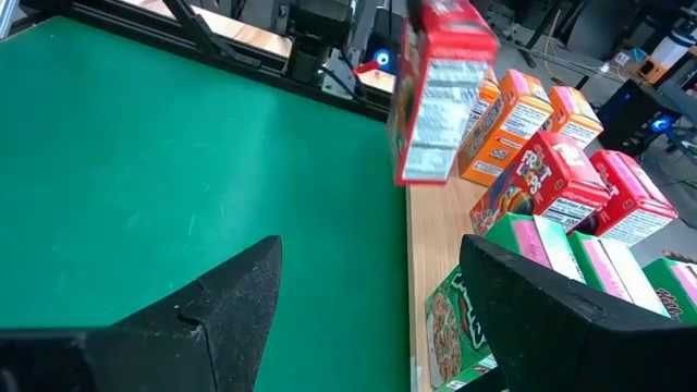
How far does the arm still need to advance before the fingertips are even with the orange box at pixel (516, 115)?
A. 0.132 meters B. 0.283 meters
B. 0.283 meters
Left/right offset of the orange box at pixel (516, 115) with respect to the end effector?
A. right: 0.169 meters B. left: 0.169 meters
A. right: 0.169 meters
